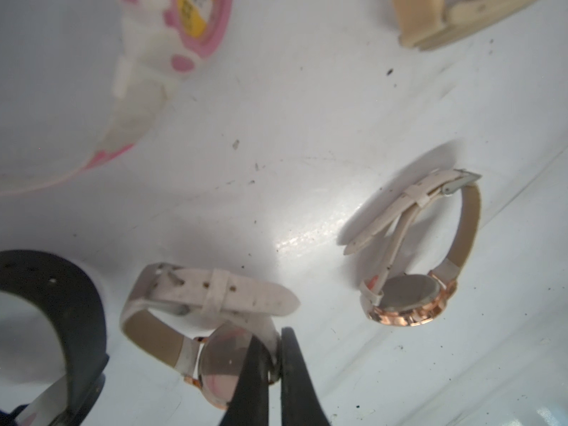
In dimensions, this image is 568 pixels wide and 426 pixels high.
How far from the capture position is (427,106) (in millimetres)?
85

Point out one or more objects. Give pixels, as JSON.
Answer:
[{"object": "black watch band", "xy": [56, 295]}, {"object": "white-strap watch", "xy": [218, 295]}]

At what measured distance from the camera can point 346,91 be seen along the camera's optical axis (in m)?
0.078

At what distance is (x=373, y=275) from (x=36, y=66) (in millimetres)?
138

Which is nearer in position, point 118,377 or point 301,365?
point 301,365

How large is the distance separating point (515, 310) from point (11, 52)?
0.819 feet

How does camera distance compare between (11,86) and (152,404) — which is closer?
(11,86)

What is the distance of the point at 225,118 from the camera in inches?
3.00

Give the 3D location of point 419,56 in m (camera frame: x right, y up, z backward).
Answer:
(0.044, 0.048, -0.077)

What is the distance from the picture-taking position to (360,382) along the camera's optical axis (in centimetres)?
15.1

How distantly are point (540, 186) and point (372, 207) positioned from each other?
82 millimetres

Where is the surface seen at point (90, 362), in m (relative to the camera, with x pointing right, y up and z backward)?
(-0.070, -0.051, -0.087)

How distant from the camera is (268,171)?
8.5 cm

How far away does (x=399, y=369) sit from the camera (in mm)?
152

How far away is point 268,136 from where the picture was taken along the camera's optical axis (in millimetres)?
80

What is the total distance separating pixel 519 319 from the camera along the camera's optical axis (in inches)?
6.02

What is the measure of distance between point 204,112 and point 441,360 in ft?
0.631

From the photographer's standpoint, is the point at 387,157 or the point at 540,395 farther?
the point at 540,395
